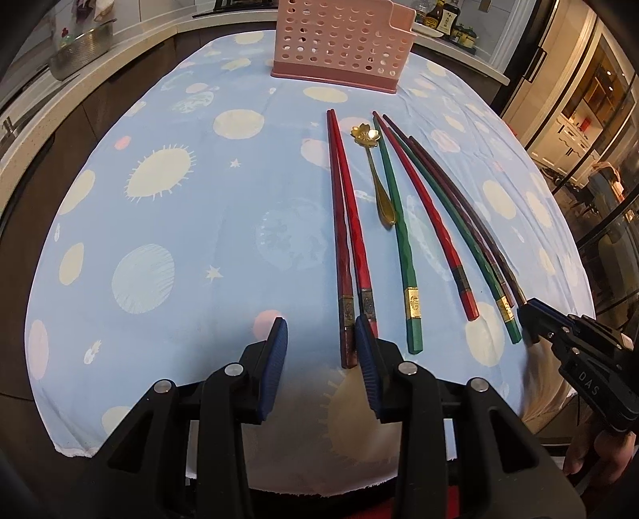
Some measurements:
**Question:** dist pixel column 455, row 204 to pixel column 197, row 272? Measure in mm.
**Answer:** About 206 mm, straight-line.

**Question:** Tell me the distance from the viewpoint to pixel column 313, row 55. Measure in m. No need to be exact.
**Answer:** Estimated at 0.24 m.

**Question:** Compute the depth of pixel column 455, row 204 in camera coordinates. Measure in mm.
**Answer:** The camera is 189 mm from pixel column 455, row 204.

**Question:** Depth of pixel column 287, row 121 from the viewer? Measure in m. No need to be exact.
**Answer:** The camera is 0.21 m from pixel column 287, row 121.

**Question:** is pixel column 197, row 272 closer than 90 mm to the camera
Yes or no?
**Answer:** No.

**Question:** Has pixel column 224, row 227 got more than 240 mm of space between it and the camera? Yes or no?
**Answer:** No.

